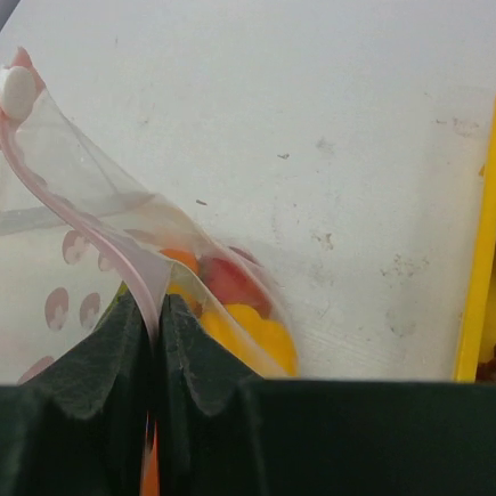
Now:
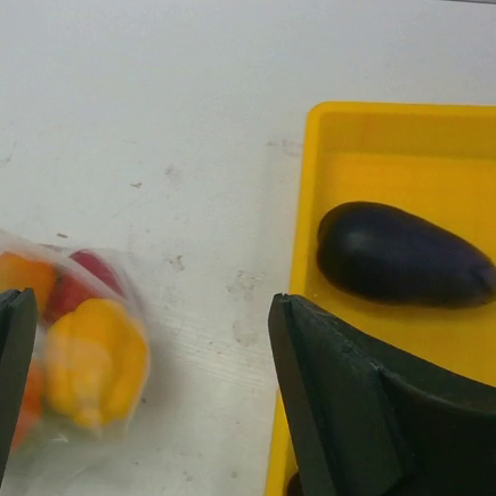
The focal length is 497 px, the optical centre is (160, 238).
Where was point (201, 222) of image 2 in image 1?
[354, 201]
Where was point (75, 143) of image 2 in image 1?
[218, 108]
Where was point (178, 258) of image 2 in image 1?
[327, 236]
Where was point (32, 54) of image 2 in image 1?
[174, 15]
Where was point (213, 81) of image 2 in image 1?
[374, 50]
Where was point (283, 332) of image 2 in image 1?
on the gripper
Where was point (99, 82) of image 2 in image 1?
[246, 47]
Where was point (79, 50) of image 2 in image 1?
[224, 13]
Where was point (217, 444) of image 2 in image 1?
hidden
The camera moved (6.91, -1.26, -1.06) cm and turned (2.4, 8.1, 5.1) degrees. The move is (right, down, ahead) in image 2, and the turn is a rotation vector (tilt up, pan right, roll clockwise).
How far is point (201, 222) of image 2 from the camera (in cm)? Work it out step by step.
In image 1: (354, 201)
Lens distortion: small
Corrected for the turn = (354, 201) rotated by (-2.4, -8.1, -5.1) degrees = (274, 210)
Disparity in x = 274 - 201 = 73 px
Pixels from centre = 274 - 160 = 114 px
Depth = (focal length * move right - pixels from centre * move ahead) / disparity = (497 * 6.91 - 114 * (-1.06)) / 73 = (3434.27 - (-120.84)) / 73 = 3555.11 / 73 = 48.7 cm
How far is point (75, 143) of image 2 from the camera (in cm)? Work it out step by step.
In image 1: (218, 108)
Lens distortion: small
Corrected for the turn = (218, 108) rotated by (-2.4, -8.1, -5.1) degrees = (137, 129)
Disparity in x = 137 - 75 = 62 px
Pixels from centre = 137 - 160 = -23 px
Depth = (focal length * move right - pixels from centre * move ahead) / disparity = (497 * 6.91 - (-23) * (-1.06)) / 62 = (3434.27 - 24.38) / 62 = 3409.89 / 62 = 55.0 cm
